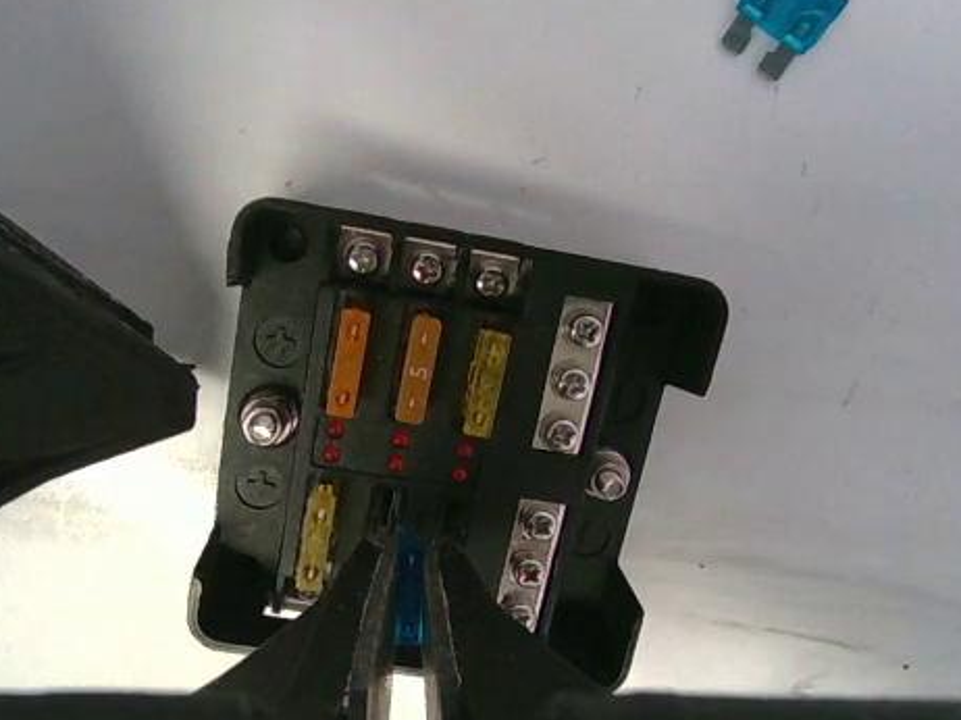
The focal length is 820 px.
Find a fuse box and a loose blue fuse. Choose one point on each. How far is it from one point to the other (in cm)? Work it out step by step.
Fuse box: pixel (439, 402), depth ~ 15.7 cm
Loose blue fuse: pixel (787, 5), depth ~ 16.2 cm
Difference across the image ~ 10.6 cm
Depth difference = 16.2 - 15.7 = 0.5 cm
Distance = sqrt(difference across the image**2 + depth difference**2) = sqrt(10.6**2 + 0.5**2) = 10.6 cm
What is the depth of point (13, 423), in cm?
12.6
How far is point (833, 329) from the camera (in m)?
0.185
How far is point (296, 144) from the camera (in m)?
0.167
